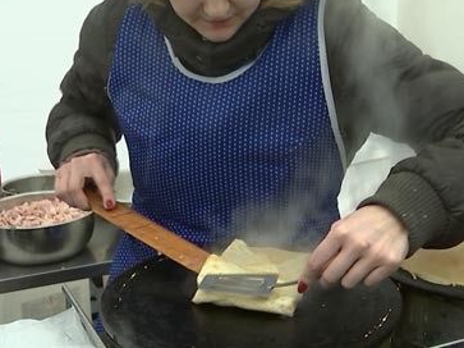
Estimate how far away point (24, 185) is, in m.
2.037
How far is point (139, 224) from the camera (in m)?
1.126
